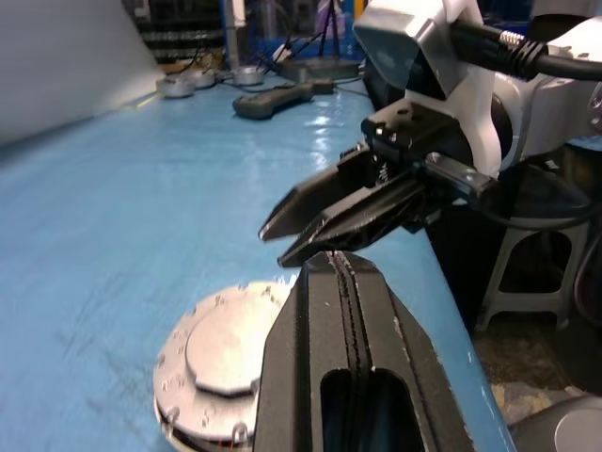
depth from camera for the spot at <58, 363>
23.7 cm

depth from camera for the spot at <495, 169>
18.9 cm

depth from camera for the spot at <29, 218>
40.0 cm

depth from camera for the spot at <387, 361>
6.3 cm

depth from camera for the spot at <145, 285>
30.2 cm

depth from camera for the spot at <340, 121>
68.0 cm

